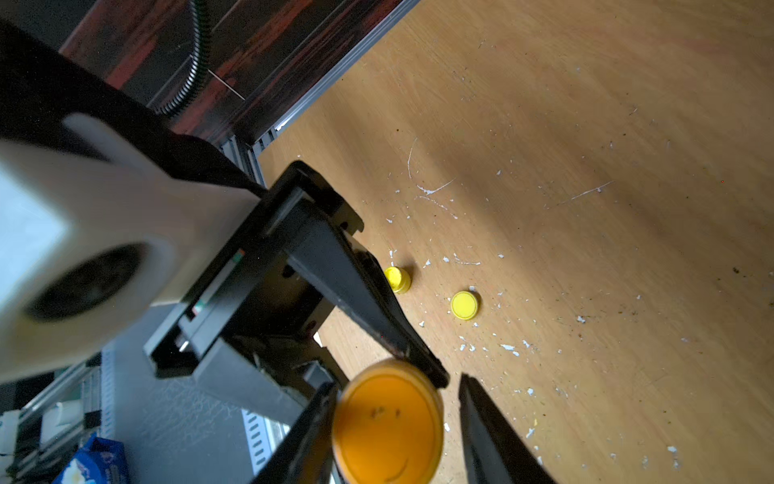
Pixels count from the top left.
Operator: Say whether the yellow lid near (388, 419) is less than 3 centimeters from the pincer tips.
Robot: yep
